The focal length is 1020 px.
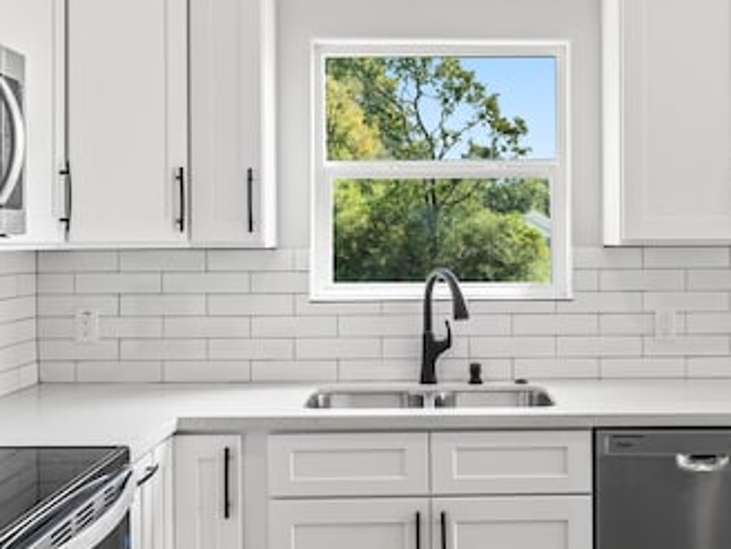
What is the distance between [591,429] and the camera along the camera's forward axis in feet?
8.54

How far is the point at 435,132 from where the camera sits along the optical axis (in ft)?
10.8

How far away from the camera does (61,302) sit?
3218mm

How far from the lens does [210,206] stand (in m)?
2.90

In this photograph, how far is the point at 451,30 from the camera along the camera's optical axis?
3189mm

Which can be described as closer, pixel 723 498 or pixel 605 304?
pixel 723 498

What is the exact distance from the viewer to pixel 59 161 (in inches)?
106

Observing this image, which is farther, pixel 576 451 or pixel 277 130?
pixel 277 130

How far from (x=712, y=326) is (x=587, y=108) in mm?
790

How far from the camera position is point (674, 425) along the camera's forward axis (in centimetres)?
258

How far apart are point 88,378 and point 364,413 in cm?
104

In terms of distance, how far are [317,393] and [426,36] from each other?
1160 millimetres

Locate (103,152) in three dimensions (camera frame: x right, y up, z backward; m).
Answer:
(-0.70, 0.33, -2.79)

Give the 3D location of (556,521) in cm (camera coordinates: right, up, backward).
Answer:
(49, -63, -261)

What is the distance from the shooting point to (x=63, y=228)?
8.95 ft

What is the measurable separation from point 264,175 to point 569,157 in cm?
98

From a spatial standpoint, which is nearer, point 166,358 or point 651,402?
point 651,402

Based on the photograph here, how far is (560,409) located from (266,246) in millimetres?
952

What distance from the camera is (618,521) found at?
259 centimetres

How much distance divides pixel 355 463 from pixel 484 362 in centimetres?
71

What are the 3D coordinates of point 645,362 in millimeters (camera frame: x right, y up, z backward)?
(879, -276, -3174)
